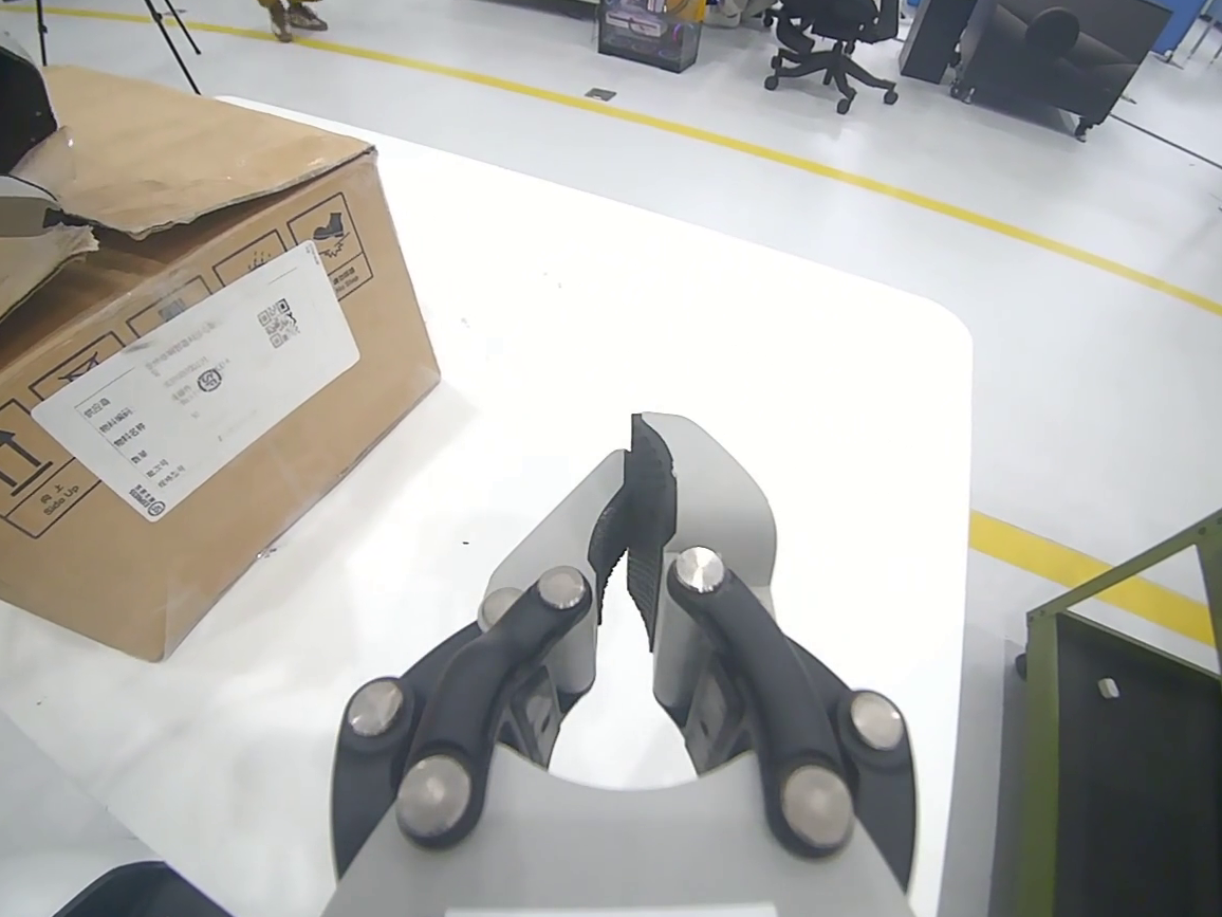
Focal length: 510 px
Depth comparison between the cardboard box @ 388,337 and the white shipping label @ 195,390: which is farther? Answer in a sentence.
Measured from the camera, the farther of the cardboard box @ 388,337 and the white shipping label @ 195,390 is the cardboard box.
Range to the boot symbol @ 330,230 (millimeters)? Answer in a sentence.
The camera sees the boot symbol @ 330,230 at a depth of 244 mm.
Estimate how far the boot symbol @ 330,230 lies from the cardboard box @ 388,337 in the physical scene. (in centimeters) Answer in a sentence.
The actual distance between the cardboard box @ 388,337 and the boot symbol @ 330,230 is close to 7 cm.
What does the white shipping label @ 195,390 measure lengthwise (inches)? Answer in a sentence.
End to end, the white shipping label @ 195,390 spans about 5 in.
